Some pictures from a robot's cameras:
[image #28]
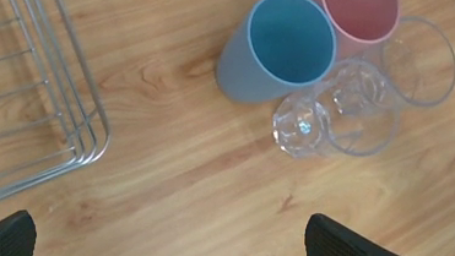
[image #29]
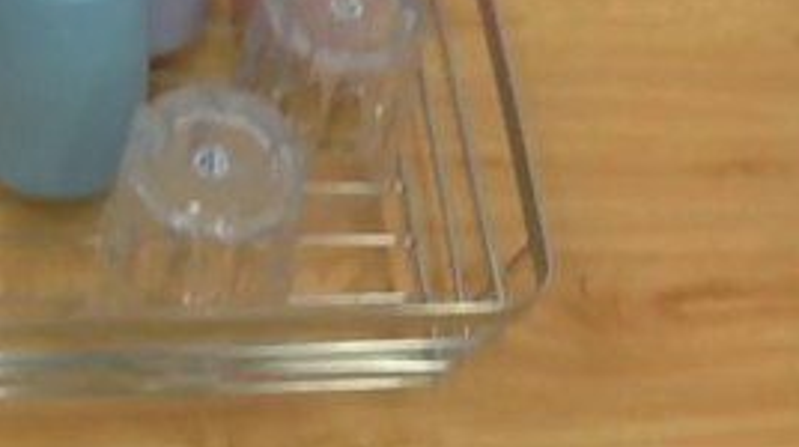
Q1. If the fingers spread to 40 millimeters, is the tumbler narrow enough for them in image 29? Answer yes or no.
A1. no

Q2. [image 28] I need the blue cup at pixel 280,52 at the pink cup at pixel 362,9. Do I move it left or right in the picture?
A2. right

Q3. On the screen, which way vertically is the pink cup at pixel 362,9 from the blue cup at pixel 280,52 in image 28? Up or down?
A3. up

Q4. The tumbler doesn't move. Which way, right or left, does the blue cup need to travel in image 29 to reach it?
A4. right

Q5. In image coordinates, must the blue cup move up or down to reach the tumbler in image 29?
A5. down

